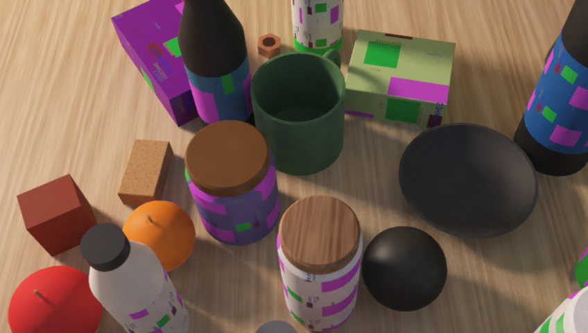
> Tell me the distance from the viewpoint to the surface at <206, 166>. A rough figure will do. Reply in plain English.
0.49 m, roughly.
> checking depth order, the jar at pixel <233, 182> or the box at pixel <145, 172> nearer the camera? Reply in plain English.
The jar is nearer the lens.
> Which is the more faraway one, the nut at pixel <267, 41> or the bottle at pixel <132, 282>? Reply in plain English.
The nut is deeper.
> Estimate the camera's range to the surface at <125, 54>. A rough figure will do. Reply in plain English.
That's 0.71 m.
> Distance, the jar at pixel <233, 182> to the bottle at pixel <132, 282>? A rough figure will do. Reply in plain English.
Just about 0.12 m.
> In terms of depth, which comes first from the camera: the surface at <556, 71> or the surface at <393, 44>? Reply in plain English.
Should be the surface at <556, 71>.
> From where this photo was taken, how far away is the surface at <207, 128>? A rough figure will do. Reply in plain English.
The surface at <207, 128> sits about 0.51 m away.
